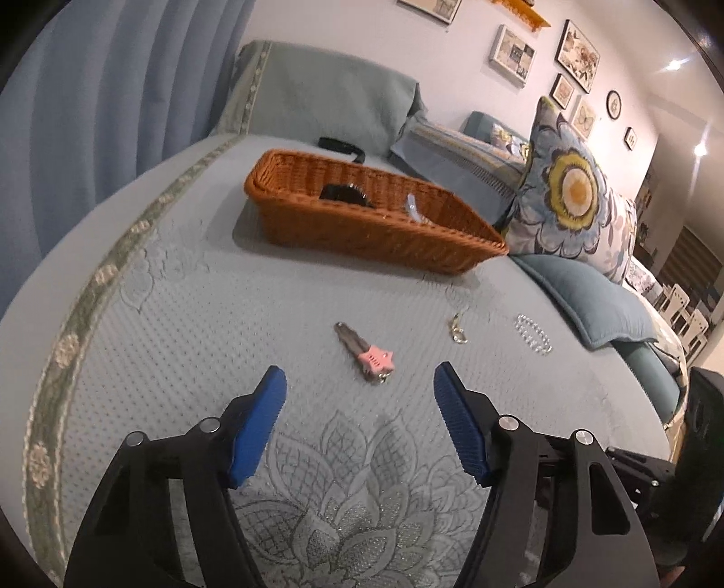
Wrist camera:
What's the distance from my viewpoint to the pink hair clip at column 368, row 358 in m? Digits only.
0.173

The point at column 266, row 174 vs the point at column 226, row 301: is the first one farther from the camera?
Yep

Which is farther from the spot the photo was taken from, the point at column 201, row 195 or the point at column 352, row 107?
point at column 352, row 107

